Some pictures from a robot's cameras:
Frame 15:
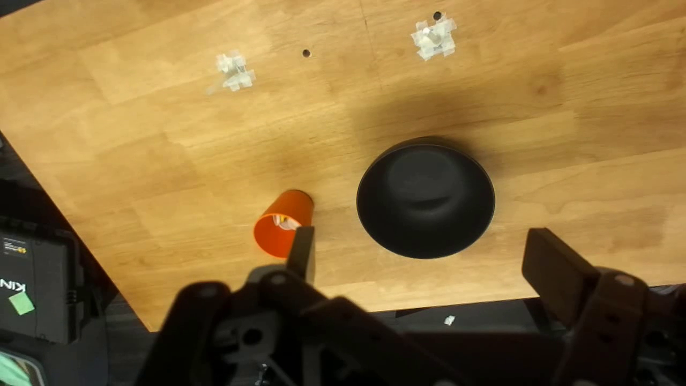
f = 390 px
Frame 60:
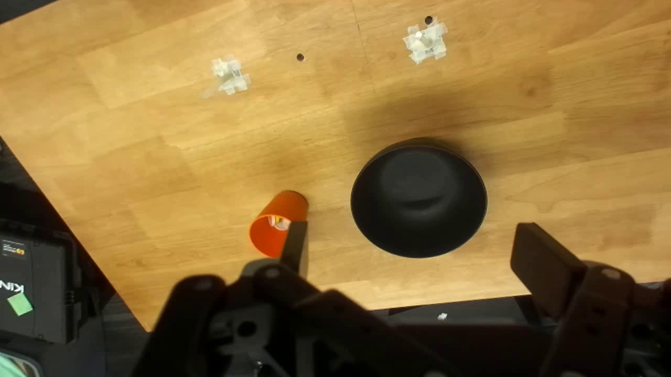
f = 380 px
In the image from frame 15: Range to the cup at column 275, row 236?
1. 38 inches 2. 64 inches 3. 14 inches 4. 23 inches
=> 4
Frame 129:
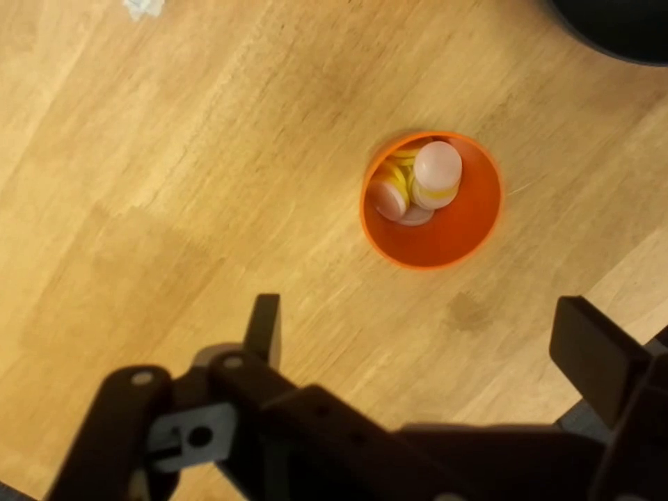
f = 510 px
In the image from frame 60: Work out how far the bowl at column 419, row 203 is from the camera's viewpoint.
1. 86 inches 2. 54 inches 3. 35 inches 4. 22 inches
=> 4
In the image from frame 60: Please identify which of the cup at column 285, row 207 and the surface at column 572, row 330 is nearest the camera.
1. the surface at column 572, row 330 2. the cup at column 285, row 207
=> 1
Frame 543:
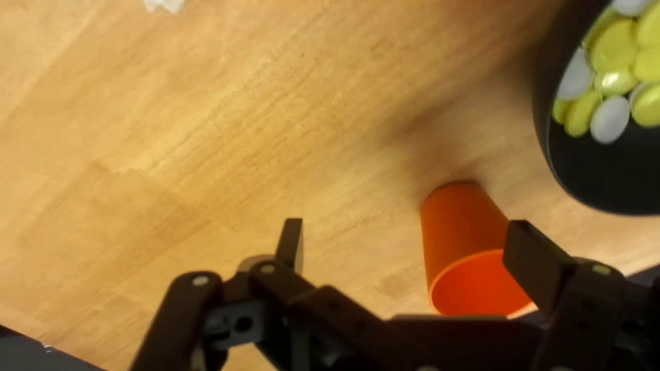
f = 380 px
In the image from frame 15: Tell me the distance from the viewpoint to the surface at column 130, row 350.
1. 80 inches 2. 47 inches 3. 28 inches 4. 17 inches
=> 1
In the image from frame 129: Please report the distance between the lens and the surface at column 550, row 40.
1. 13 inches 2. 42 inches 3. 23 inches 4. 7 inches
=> 1
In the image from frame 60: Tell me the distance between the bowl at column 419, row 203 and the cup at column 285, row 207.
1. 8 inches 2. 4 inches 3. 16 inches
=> 1
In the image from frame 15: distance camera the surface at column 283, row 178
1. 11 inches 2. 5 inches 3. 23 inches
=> 3
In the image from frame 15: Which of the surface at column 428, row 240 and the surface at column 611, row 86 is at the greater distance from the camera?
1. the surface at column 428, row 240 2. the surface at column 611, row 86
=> 1
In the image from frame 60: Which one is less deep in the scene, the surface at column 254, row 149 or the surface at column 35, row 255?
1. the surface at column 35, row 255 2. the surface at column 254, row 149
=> 2
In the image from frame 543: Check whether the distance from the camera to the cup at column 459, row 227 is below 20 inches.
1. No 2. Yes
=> 2
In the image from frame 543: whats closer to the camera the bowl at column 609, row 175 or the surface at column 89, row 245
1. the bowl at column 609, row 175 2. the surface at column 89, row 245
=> 1
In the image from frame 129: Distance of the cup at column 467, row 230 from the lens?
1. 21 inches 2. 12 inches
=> 2
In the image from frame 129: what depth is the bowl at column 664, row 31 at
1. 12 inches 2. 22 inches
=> 1
